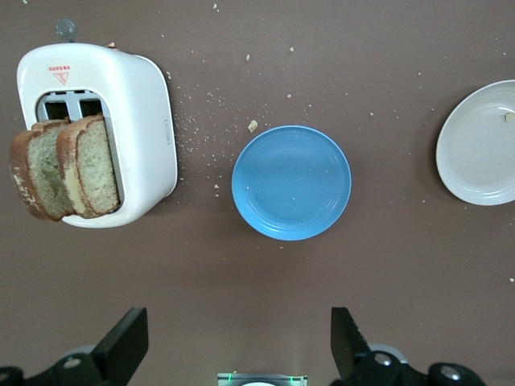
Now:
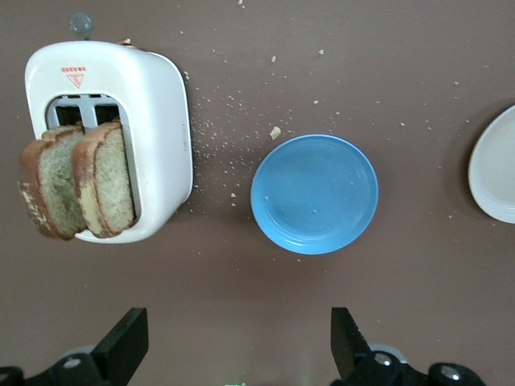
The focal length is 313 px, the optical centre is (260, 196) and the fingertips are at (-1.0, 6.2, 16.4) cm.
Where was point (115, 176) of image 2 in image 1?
[98, 163]
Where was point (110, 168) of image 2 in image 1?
[93, 155]
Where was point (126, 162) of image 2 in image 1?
[109, 151]
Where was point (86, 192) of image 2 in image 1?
[69, 173]
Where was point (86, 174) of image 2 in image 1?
[69, 157]
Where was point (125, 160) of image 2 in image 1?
[108, 149]
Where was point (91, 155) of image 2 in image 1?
[73, 141]
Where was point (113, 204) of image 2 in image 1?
[97, 188]
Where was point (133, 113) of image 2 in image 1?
[113, 106]
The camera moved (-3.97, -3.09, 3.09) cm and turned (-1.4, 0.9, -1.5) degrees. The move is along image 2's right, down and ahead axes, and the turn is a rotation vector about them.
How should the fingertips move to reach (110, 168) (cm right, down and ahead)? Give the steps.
In image 1: (93, 155)
Lens distortion: small
With the camera's turn undone = (93, 155) rotated by (1.4, -0.9, 1.5) degrees = (87, 142)
Parallax in y = 142 - 168 = -26 px
Pixels from centre = 142 - 196 = -54 px
Depth = (focal length * move down - pixels from centre * move ahead) / parallax = (313 * (-3.09) - (-54) * 3.09) / (-26) = (-967.17 - (-166.86)) / (-26) = -800.31 / (-26) = 30.8 cm
Right of the camera = (x - centre x) * depth / focal length = (110 - 260) * 30.8 / 313 = -14.8 cm
Down from the camera = (y - centre y) * depth / focal length = (168 - 196) * 30.8 / 313 = -2.8 cm
From the fingertips = (right, down, depth) - fingertips = (-14.8, -2.8, 30.8) - (-1.0, 6.2, 16.4) = (-13.8, -9.0, 14.4) cm
Between the fingers? no
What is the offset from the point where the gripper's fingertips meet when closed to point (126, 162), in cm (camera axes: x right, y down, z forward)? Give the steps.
In image 1: (109, 151)
Lens distortion: small
With the camera's turn undone = (109, 151) rotated by (1.4, -0.9, 1.5) degrees = (104, 139)
Parallax in y = 139 - 162 = -23 px
Pixels from centre = 139 - 196 = -57 px
Depth = (focal length * move down - pixels from centre * move ahead) / parallax = (313 * (-3.09) - (-57) * 3.09) / (-23) = (-967.17 - (-176.13)) / (-23) = -791.04 / (-23) = 34.4 cm
Right of the camera = (x - centre x) * depth / focal length = (126 - 260) * 34.4 / 313 = -14.7 cm
Down from the camera = (y - centre y) * depth / focal length = (162 - 196) * 34.4 / 313 = -3.7 cm
From the fingertips = (right, down, depth) - fingertips = (-14.7, -3.7, 34.4) - (-1.0, 6.2, 16.4) = (-13.7, -9.9, 18.0) cm
Between the fingers? no
